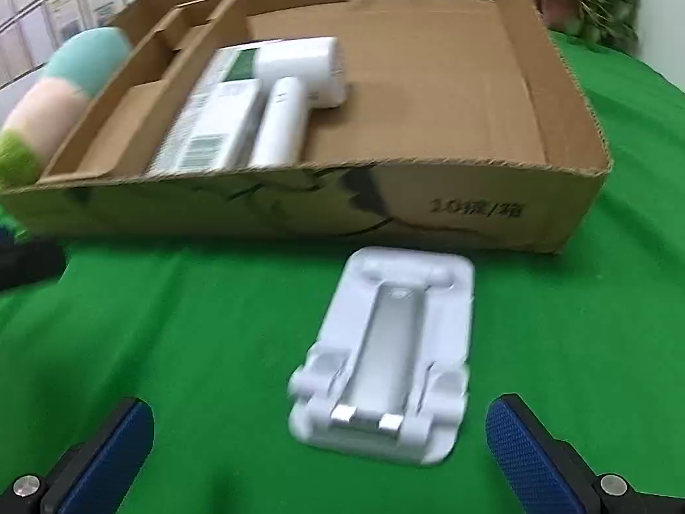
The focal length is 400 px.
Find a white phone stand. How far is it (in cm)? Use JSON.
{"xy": [387, 357], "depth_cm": 15.3}
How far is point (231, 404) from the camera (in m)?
0.18
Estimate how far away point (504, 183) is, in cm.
16.2
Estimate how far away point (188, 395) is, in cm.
18.5
